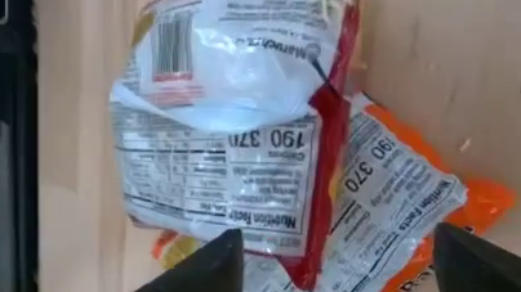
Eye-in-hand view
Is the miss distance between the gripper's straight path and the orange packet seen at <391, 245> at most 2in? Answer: Yes.
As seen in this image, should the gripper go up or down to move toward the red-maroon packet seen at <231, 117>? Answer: Up.
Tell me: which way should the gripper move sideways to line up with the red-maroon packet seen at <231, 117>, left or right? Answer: Left.
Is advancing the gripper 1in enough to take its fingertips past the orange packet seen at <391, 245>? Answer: No.
